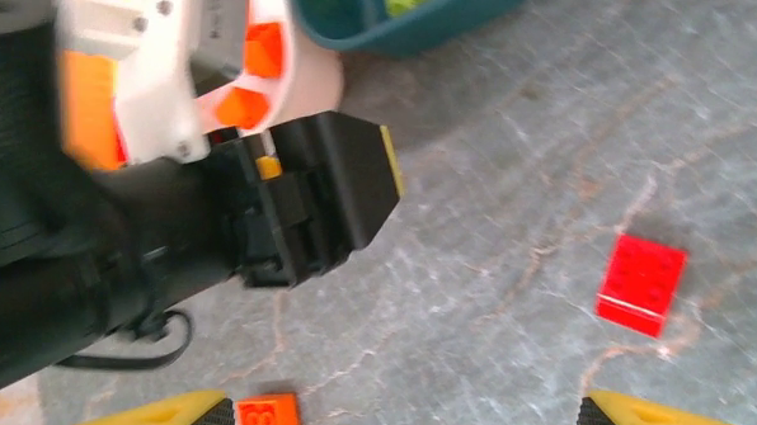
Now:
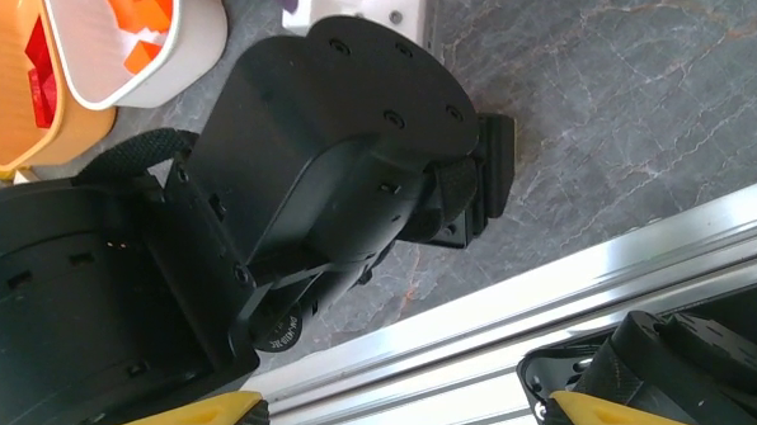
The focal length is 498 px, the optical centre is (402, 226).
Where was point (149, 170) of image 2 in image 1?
moved
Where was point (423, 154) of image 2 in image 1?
moved
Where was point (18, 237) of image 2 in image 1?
moved
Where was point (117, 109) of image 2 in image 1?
hidden
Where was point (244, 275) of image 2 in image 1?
moved
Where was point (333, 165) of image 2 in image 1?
moved
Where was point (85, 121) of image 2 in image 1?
hidden
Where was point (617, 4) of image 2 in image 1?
out of view
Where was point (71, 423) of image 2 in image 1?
moved
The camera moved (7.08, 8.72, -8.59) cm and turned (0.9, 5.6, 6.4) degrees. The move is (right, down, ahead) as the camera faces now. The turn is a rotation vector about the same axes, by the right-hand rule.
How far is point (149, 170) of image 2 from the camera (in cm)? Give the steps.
Same point in image 1: it moved, so can't triangulate
Depth by eye ≈ 17.1 cm
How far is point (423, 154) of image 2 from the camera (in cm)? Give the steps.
Same point in image 1: it moved, so can't triangulate
Depth by eye ≈ 13.0 cm
